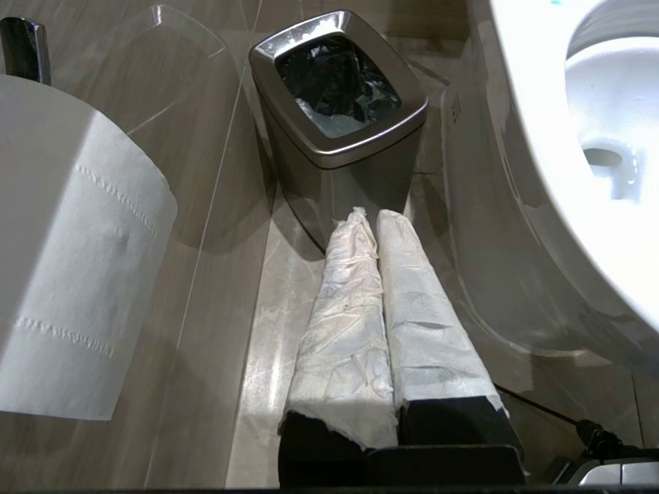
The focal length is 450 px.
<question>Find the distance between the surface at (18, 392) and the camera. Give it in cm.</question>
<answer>11.9</answer>
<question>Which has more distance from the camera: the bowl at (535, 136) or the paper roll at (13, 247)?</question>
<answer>bowl</answer>
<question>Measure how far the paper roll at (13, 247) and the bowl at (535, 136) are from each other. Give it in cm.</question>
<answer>37.1</answer>
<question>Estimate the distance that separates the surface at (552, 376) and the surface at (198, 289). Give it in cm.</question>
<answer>52.0</answer>
